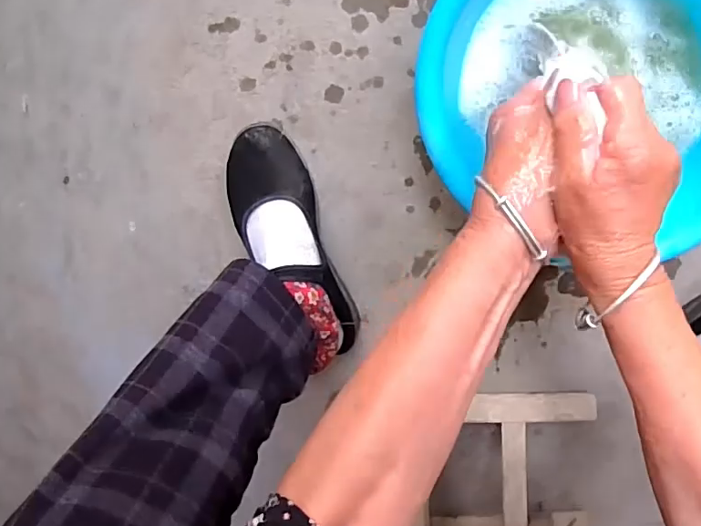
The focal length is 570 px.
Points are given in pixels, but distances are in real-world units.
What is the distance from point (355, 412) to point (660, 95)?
32.9cm

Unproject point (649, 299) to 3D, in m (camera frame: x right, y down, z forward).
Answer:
(0.155, 0.018, 0.265)

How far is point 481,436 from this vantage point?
1.993ft

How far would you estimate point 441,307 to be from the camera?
0.914 feet

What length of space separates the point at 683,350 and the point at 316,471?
203mm

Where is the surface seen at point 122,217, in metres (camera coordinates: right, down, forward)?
(-0.258, -0.050, 0.590)

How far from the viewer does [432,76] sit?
351mm

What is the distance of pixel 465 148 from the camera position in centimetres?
38.2

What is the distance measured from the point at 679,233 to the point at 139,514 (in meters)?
0.40

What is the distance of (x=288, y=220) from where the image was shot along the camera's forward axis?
479 millimetres

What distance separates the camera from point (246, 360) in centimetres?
39.0

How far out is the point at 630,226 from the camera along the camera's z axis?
0.859 feet

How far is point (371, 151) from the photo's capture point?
1.599ft

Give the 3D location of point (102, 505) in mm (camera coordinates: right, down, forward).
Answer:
(-137, 117, 252)

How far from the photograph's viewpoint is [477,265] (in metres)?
0.28
